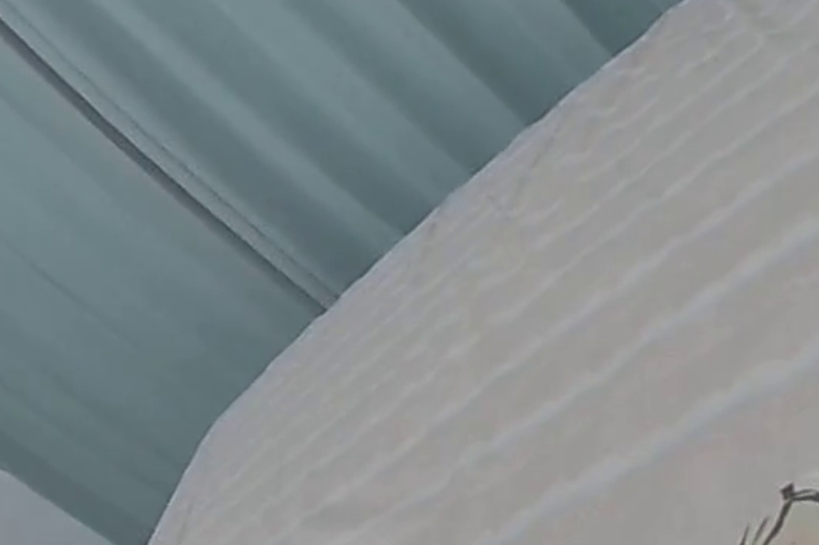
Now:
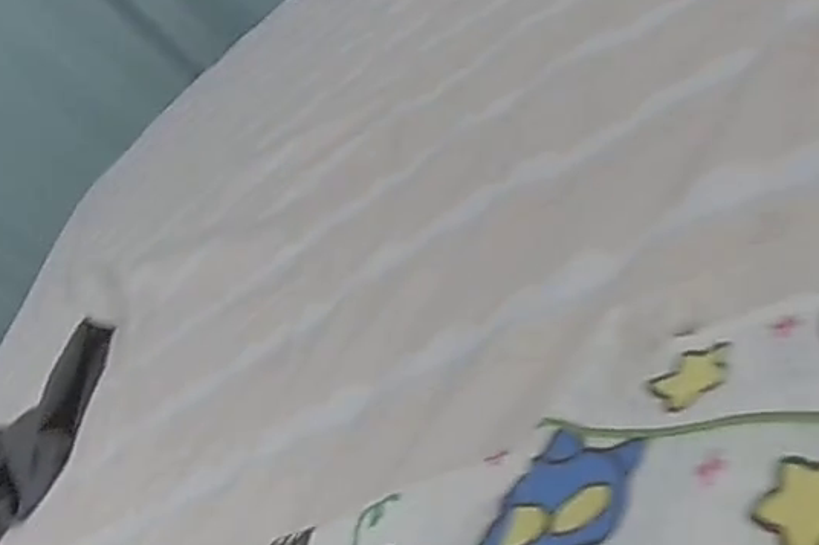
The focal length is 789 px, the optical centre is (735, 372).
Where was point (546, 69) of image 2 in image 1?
out of view
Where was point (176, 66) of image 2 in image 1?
[295, 297]
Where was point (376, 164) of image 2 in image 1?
out of view
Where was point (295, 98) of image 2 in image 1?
[358, 443]
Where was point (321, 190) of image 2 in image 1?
out of view
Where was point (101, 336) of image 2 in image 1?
out of view
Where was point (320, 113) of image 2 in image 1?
[369, 495]
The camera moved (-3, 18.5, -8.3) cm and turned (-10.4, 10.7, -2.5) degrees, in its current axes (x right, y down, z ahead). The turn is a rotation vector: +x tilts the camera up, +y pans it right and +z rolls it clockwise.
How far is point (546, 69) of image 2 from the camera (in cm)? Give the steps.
In image 1: out of view, so can't triangulate
Depth ≈ 36.8 cm
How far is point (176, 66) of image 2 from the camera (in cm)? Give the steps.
In image 1: (295, 297)
Lens distortion: too large to triangulate
Depth ≈ 142.2 cm
